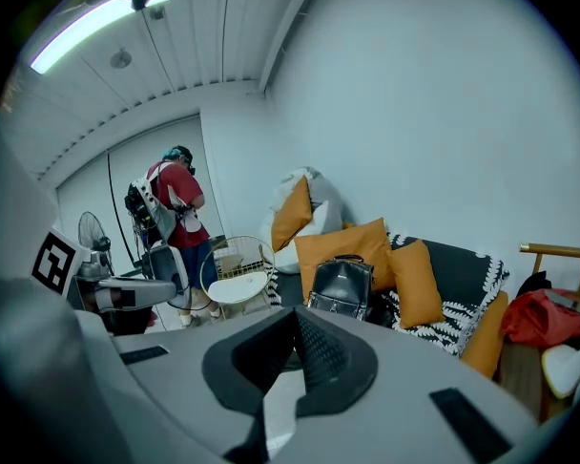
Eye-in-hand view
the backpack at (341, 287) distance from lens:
54.1 centimeters
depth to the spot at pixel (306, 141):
125.6 centimeters
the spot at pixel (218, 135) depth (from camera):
168.3 centimeters
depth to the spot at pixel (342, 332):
6.3 centimeters
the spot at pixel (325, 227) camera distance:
78.5 centimeters
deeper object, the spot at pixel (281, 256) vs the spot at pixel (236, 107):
the spot at pixel (236, 107)
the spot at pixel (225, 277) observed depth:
114.6 centimeters
